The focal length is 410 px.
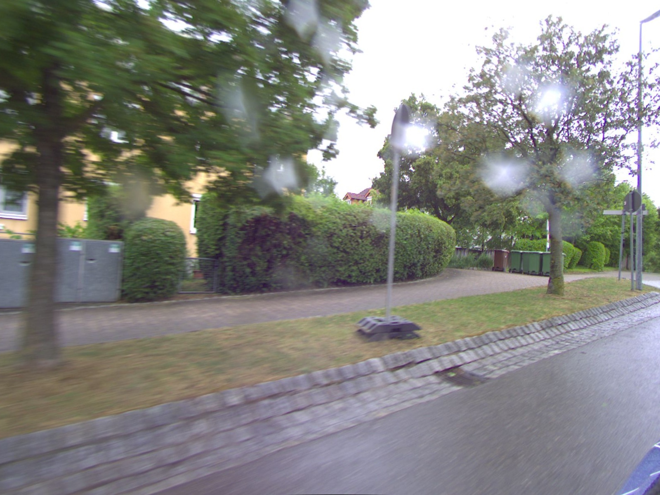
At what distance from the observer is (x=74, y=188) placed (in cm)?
505

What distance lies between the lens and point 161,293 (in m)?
8.81

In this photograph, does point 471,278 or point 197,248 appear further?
point 471,278

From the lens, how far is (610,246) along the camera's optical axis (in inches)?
1232

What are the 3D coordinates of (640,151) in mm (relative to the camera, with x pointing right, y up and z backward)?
(7891, 2353, -10216)

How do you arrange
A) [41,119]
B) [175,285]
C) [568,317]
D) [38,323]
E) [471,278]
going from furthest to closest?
[471,278]
[175,285]
[568,317]
[38,323]
[41,119]

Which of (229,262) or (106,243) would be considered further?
(229,262)

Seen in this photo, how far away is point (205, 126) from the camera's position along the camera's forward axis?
3753 mm

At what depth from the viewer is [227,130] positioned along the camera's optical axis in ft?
12.2

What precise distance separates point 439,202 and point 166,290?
17.0 m

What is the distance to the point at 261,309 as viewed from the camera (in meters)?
8.07

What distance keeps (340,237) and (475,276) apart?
6.43 meters

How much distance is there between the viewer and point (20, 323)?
650 cm

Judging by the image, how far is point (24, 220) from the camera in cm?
1297

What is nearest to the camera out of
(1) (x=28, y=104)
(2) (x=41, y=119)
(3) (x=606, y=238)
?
(1) (x=28, y=104)

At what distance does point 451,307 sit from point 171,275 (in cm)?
568

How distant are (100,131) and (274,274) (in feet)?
19.6

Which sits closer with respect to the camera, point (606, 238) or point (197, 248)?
point (197, 248)

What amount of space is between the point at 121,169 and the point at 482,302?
6.45 m

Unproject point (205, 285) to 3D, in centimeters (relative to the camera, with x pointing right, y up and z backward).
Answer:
(-297, -87, -988)

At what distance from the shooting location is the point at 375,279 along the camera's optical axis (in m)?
12.5

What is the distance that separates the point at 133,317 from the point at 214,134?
465 cm

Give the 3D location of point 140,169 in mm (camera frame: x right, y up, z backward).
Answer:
(-2569, 1018, -5608)
